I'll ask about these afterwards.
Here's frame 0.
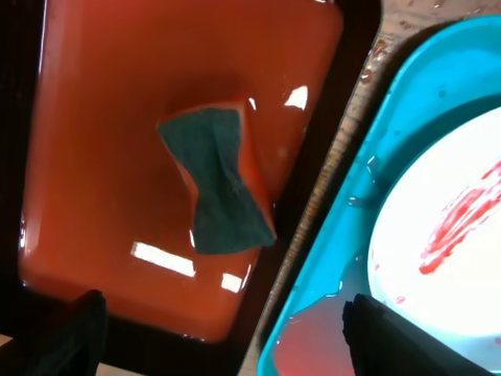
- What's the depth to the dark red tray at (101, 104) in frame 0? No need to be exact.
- ~208 millimeters
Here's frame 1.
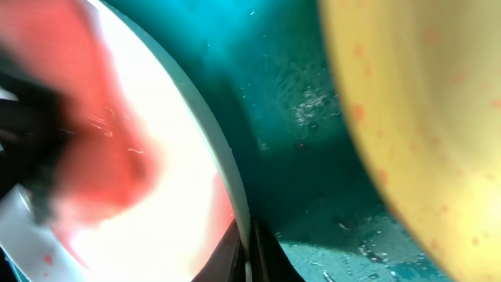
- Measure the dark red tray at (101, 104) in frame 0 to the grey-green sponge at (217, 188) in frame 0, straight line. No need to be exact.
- ~92 millimeters
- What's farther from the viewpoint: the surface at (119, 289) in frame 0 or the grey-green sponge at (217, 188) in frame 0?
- the surface at (119, 289) in frame 0
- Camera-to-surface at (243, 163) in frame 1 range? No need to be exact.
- ~92 millimeters
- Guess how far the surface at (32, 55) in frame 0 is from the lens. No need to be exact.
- ~193 millimeters
